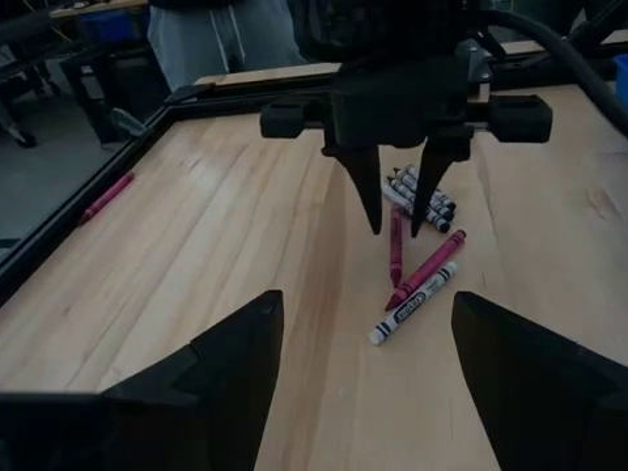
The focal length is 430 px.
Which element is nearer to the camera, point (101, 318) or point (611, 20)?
point (101, 318)

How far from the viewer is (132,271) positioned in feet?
1.161

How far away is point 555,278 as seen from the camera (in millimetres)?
269

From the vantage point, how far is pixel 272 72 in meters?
0.684

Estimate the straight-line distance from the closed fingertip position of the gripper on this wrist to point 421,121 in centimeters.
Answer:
13.3

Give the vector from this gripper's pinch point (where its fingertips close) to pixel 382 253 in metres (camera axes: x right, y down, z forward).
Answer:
(0.037, -0.007, 0.209)

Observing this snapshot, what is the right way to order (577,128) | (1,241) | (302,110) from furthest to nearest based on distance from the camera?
1. (1,241)
2. (577,128)
3. (302,110)

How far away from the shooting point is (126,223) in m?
0.417

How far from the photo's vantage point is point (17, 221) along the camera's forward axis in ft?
7.061

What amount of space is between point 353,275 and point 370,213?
0.151 ft

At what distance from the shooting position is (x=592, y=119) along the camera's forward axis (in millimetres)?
419

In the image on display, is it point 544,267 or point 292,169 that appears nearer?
point 544,267

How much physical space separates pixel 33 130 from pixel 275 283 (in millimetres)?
3647

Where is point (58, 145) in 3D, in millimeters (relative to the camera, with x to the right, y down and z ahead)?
(-1692, -594, 2874)

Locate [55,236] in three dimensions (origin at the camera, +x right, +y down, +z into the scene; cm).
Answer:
(-24.0, 0.1, 40.4)

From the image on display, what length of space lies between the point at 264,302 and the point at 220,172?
1.285 ft

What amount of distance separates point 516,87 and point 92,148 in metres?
2.800

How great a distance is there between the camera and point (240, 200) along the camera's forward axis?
1.358 ft

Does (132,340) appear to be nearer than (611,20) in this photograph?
Yes

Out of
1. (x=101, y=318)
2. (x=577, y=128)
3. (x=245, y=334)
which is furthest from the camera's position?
(x=577, y=128)

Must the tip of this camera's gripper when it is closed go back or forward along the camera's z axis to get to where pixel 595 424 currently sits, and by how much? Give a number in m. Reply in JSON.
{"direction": "back", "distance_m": 0.053}

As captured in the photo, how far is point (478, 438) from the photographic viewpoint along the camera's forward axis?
0.200 metres

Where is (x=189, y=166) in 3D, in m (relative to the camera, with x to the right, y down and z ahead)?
(-0.142, -0.078, 0.491)

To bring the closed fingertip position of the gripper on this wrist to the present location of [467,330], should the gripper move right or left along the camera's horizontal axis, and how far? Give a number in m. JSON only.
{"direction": "right", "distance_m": 0.020}

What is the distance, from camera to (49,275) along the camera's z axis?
369mm

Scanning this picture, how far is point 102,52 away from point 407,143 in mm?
2945

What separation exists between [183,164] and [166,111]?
0.144m
